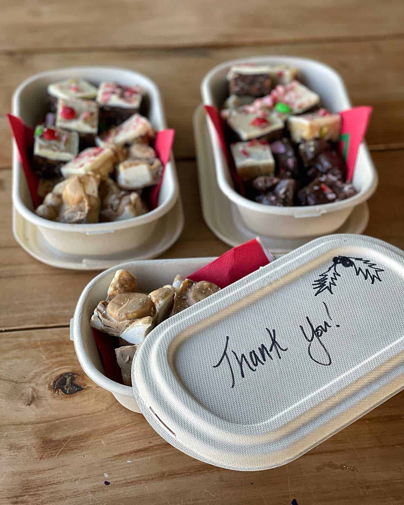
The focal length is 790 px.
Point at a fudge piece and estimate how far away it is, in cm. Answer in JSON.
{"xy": [73, 201], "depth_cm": 61.8}
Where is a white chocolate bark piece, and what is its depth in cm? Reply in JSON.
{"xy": [126, 316], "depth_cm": 52.6}
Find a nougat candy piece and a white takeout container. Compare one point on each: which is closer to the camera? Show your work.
Nougat candy piece: pixel (129, 132), depth ≈ 67.7 cm
White takeout container: pixel (92, 232), depth ≈ 59.8 cm
Comparison: 59.8 < 67.7
Closer: white takeout container
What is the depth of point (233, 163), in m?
0.683
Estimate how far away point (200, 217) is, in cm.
68.5
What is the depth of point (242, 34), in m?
0.865
